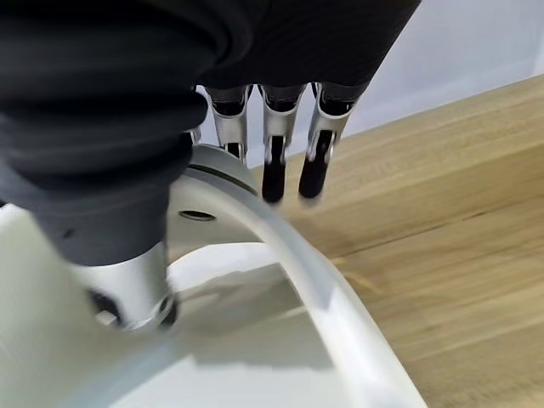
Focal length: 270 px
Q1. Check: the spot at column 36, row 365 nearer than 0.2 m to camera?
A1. yes

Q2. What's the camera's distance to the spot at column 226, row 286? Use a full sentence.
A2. From where the picture was taken, the spot at column 226, row 286 is about 0.172 m away.

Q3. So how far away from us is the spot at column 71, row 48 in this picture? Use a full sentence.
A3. From the lens, the spot at column 71, row 48 is about 0.039 m away.

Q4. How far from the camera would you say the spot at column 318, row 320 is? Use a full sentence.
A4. The spot at column 318, row 320 is at a depth of 0.074 m.

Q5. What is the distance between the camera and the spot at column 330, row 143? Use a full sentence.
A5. The distance from the camera to the spot at column 330, row 143 is 0.143 m.

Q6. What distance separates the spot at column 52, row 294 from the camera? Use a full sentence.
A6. From the lens, the spot at column 52, row 294 is about 0.110 m away.

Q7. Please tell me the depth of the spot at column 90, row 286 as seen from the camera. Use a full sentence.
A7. The distance from the camera to the spot at column 90, row 286 is 0.072 m.

